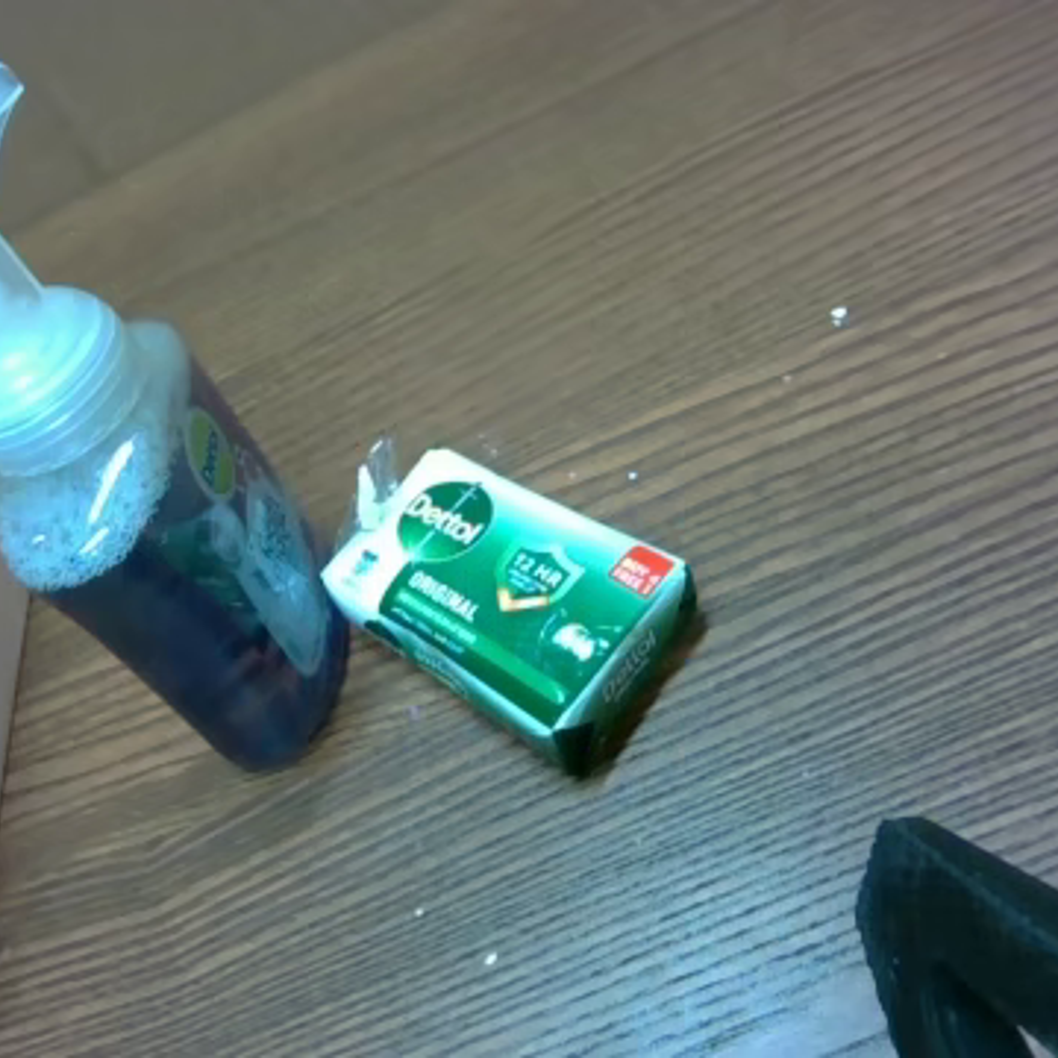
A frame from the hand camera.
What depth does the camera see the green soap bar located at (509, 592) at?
Depth: 0.238 metres.

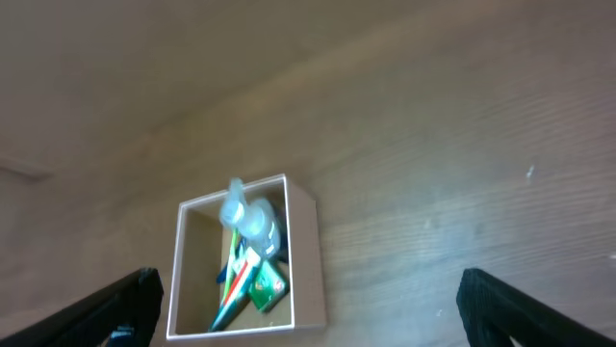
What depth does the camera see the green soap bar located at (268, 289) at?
Depth: 0.449 metres.

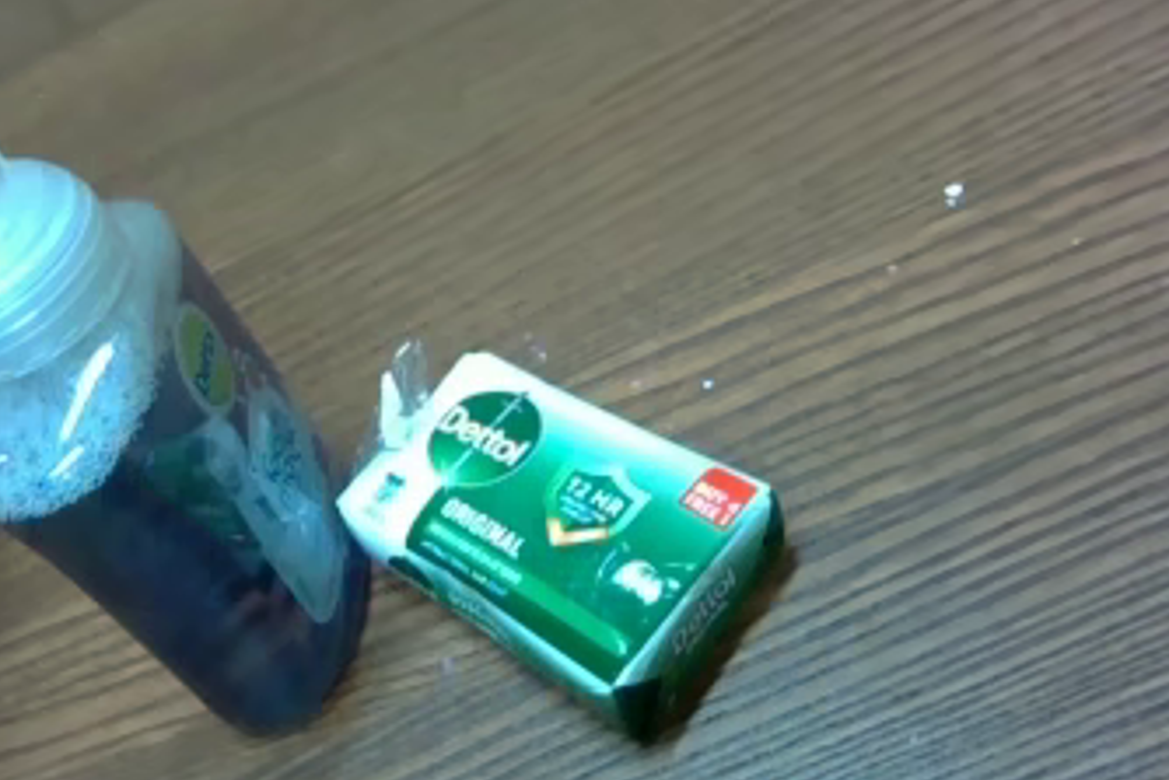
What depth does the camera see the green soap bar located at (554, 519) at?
Depth: 0.239 metres.

